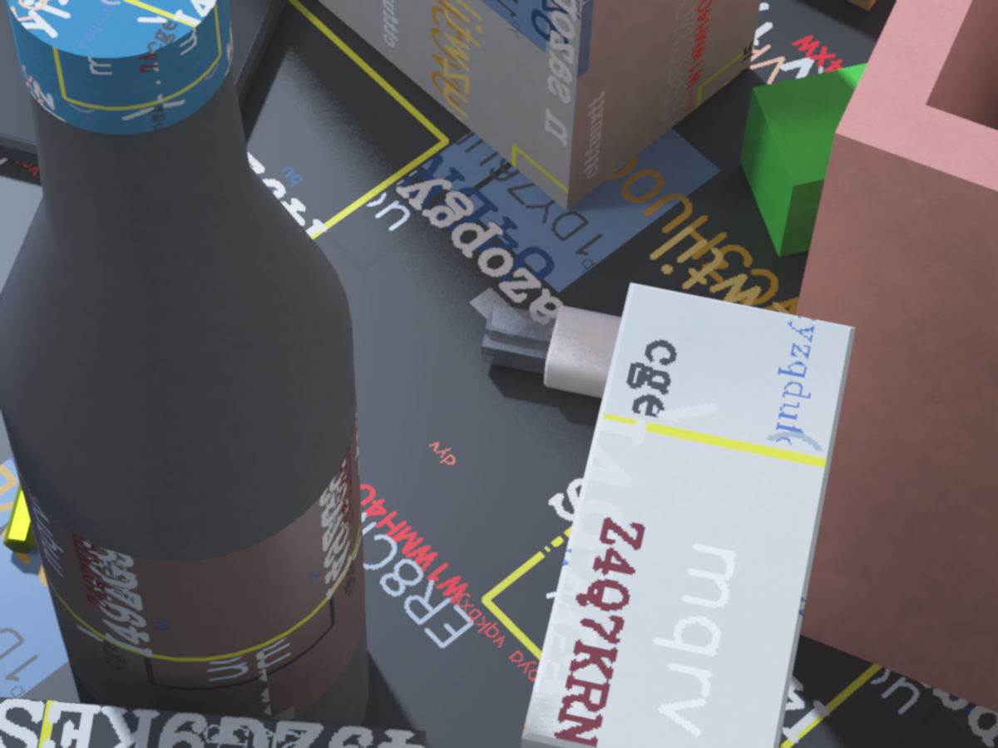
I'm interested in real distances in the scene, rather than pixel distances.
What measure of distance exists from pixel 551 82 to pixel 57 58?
0.245 meters

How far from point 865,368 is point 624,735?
112 mm

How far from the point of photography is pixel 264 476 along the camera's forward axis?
429 millimetres

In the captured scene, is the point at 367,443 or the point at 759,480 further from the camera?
the point at 367,443

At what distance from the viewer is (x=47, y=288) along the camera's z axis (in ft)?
1.336

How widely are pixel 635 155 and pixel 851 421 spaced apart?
6.12 inches

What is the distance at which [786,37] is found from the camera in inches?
25.63

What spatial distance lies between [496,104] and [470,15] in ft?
0.084

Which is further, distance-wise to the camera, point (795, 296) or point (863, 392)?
point (795, 296)

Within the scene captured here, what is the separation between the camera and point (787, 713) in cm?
55.7

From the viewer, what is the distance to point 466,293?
61.0 cm

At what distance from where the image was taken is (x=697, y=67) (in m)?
0.623

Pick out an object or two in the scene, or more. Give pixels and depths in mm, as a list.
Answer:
- bottle (179, 382): 410 mm

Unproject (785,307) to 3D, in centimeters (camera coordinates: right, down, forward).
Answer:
(6.6, -1.5, 61.0)

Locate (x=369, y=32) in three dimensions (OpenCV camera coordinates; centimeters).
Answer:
(-3.1, -8.3, 64.2)

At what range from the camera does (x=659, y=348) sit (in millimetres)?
424

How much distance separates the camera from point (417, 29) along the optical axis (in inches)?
24.49

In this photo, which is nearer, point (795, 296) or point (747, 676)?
point (747, 676)
